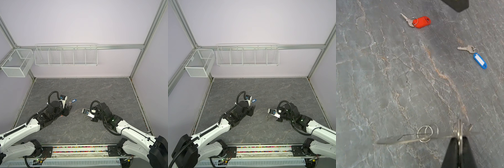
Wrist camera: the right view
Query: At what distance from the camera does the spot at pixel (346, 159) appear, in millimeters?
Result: The spot at pixel (346, 159) sits about 213 mm away.
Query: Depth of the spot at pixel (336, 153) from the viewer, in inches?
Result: Its depth is about 8.4 in.
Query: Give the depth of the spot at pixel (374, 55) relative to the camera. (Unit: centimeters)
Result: Close to 26.6 cm.
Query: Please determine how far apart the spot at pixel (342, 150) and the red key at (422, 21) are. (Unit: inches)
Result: 10.1 in
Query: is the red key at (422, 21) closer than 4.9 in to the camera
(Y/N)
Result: N
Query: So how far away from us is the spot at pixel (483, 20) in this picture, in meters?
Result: Close to 0.383 m.
